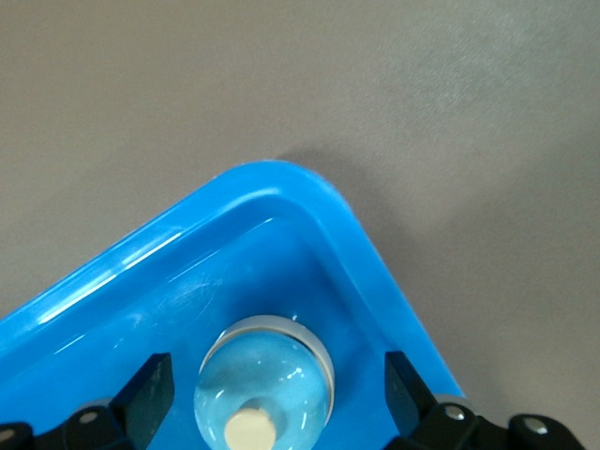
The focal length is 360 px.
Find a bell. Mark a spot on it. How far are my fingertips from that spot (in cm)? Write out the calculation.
Where the fingertips would meet: at (278, 358), depth: about 16.4 cm
Bell: at (265, 382), depth: about 14.4 cm
Ahead = object depth - fingertip depth = 14.4 - 16.4 = -2.0 cm
Right of the fingertips: about -0.4 cm
Down from the fingertips: about 0.2 cm
Distance = sqrt(ahead^2 + right^2 + down^2) = sqrt((-2.0)^2 + (-0.4)^2 + 0.2^2) = 2.0 cm
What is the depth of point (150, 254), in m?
0.145
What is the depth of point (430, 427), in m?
0.097
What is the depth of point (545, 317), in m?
0.165
